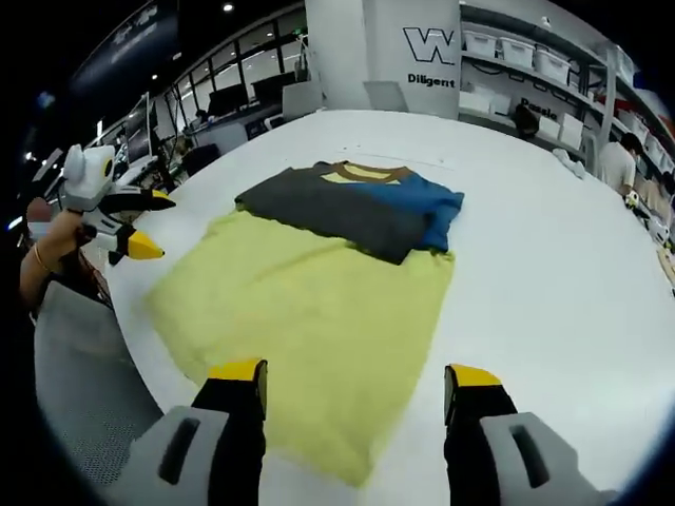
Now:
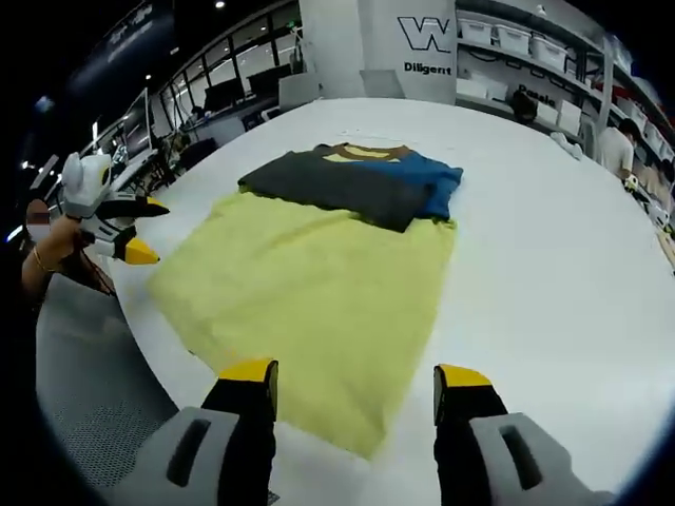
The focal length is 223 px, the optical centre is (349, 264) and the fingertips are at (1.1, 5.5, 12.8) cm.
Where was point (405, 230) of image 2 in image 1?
[402, 262]
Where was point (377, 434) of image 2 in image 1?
[366, 466]
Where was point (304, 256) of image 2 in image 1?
[299, 286]
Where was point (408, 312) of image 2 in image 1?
[402, 349]
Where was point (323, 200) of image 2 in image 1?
[319, 226]
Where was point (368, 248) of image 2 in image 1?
[364, 281]
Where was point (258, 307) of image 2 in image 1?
[253, 336]
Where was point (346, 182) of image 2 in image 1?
[344, 208]
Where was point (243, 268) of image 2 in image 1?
[237, 293]
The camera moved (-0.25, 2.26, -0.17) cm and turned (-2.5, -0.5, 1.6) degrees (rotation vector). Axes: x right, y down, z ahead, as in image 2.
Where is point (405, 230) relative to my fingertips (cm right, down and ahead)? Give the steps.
Match in image 1: (402, 262)
Lens distortion: small
Without the rotation = (402, 262) rotated by (2.5, 0.5, -1.6) degrees = (404, 251)
Parallax in y = 251 − 230 = 21 px
Pixels from centre = 251 − 264 = -13 px
Depth = (focal length × move down − pixels from centre × move ahead) / parallax = (223 × 2.26 − (-13) × (-0.17)) / 21 = (503.98 − 2.21) / 21 = 501.77 / 21 = 23.9 cm
Right of the camera ≈ 6.2 cm
Down from the camera ≈ -3.7 cm
From the fingertips = (right, down, depth) − fingertips = (6.2, -3.7, 23.9) − (1.1, 5.5, 12.8) = (5.1, -9.2, 11.1) cm
Between the fingers? no
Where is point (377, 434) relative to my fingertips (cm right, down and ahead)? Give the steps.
Match in image 1: (366, 466)
Lens distortion: too large to triangulate
Estimated depth ≈ 11.8 cm
Right of the camera ≈ 1.9 cm
Down from the camera ≈ 11.5 cm
From the fingertips = (right, down, depth) − fingertips = (1.9, 11.5, 11.8) − (1.1, 5.5, 12.8) = (0.8, 6.0, -1.0) cm
Between the fingers? no
